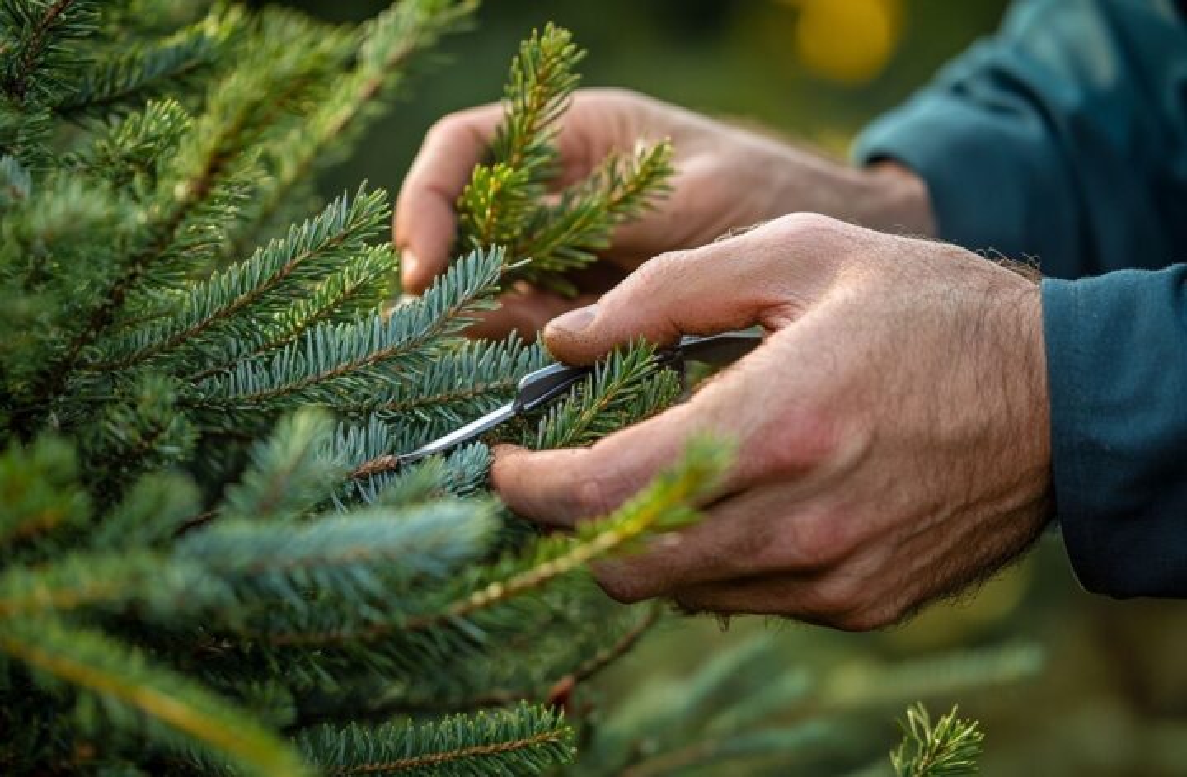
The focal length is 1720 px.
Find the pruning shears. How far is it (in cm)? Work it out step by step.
Pixel: (571, 376)
Opposite edges: (399, 456), (762, 334)
Span in the image = √((762 - 399)² + (456 - 334)²) = 383 px
True span ≈ 11.5 cm
Distance = focal length × true span / span in the image = 1720 × 11.5 / 383 = 51.6 cm
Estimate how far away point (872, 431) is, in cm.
51.0
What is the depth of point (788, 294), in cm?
52.3
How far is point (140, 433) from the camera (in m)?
0.420
